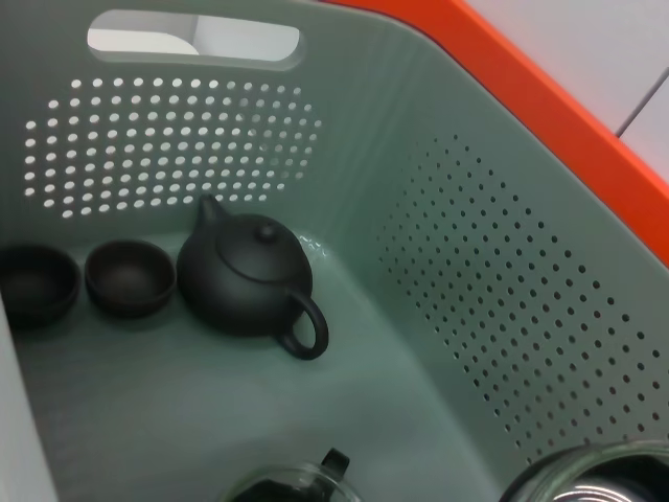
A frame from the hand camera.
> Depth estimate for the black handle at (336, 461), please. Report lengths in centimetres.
32.3
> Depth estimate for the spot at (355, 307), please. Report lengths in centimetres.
42.8
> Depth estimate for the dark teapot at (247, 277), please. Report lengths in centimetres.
35.0
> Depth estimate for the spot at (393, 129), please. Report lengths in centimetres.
39.1
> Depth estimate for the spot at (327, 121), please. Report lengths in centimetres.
39.1
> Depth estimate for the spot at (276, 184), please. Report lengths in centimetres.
41.6
